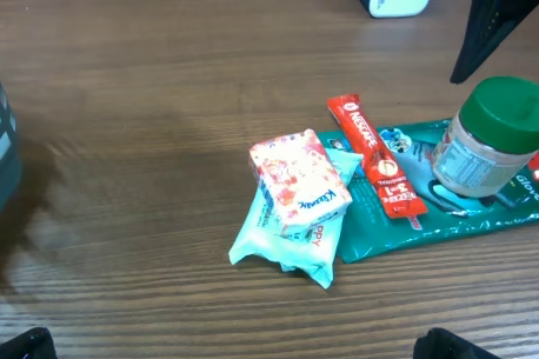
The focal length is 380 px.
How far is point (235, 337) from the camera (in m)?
0.273
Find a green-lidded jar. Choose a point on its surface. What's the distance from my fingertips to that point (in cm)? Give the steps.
Where the fingertips would meet: at (238, 347), depth ≈ 9.5 cm
Green-lidded jar: at (508, 119), depth ≈ 27.7 cm
Forward = object depth - fingertip depth = 27.7 - 9.5 = 18.2 cm
Right of the fingertips ≈ 19.7 cm
Down from the fingertips ≈ -10.2 cm
Total distance = √(forward² + right² + down²) = √(18.2² + 19.7² + (-10.2)²) = 28.7 cm
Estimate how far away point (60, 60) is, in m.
0.441
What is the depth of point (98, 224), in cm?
31.9
